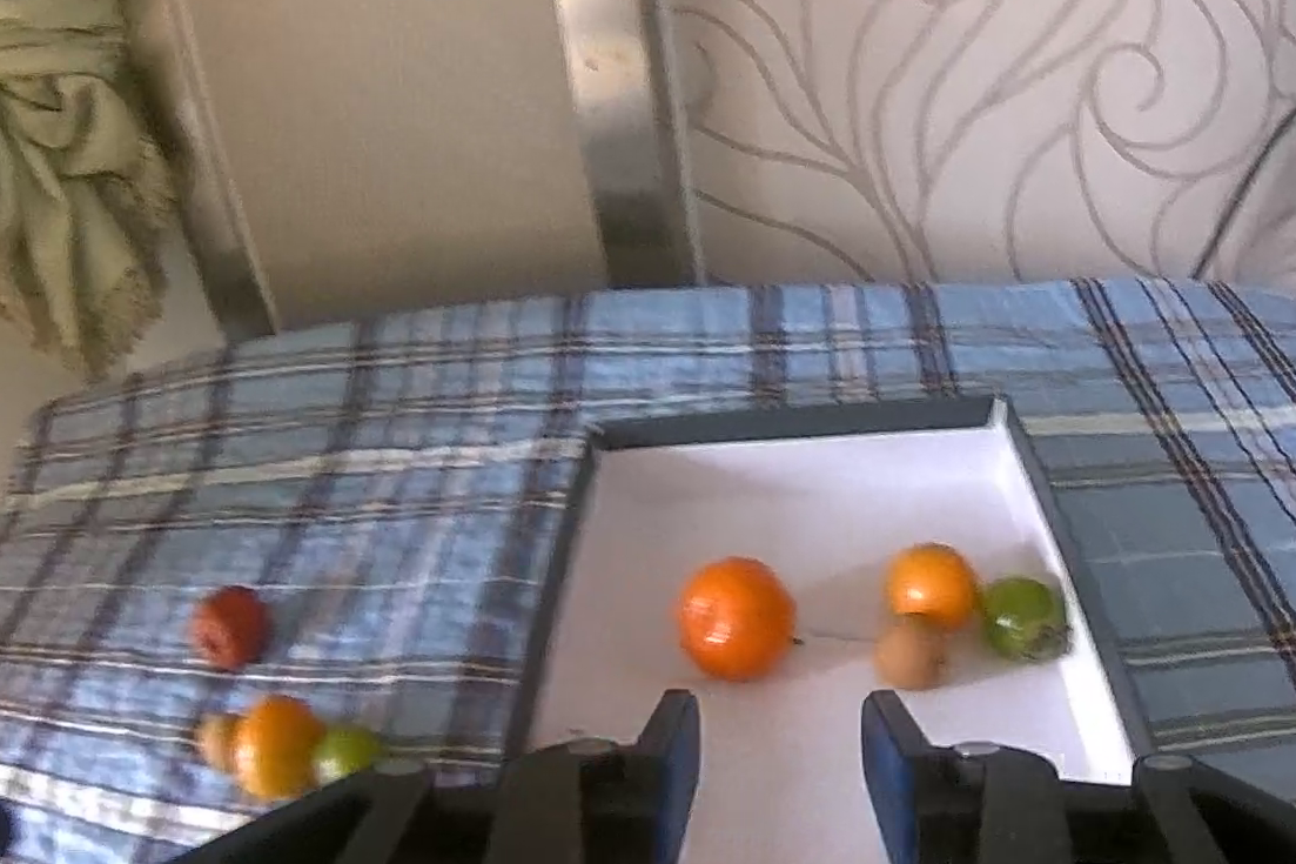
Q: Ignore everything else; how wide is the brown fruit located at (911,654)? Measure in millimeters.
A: Approximately 22 millimeters.
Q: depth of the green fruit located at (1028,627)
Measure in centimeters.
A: Its depth is about 26.9 centimeters.
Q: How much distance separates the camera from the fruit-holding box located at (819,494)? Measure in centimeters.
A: Maybe 35.4 centimeters.
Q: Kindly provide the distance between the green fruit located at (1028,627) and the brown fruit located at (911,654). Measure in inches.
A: Looks like 1.6 inches.
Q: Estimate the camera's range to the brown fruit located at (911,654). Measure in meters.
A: Its depth is about 0.263 meters.
